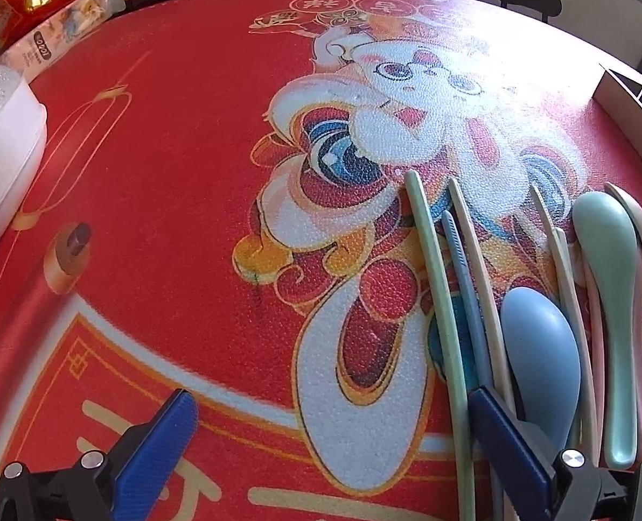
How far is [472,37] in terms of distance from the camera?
26.0cm

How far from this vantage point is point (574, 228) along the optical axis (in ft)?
0.458

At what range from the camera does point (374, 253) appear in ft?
0.457

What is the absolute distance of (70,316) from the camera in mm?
131

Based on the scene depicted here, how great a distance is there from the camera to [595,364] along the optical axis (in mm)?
105

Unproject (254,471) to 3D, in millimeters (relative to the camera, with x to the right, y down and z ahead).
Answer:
(-24, 74, 99)

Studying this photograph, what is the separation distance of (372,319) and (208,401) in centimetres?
7.1

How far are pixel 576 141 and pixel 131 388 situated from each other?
1.024 feet

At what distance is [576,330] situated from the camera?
107mm

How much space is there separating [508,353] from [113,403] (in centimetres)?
16.2

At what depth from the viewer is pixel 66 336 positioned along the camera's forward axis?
0.126 meters

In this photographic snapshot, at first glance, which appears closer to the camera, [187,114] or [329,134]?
[329,134]

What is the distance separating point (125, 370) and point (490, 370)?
0.149m

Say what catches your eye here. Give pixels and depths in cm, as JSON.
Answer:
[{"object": "green chopstick", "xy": [441, 313], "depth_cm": 12.2}]

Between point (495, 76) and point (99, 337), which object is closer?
point (99, 337)

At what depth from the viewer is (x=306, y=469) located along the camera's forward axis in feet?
0.326

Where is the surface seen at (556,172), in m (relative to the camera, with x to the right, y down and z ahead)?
(0.145, -0.059, 0.164)

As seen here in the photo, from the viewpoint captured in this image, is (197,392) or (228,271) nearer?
(197,392)
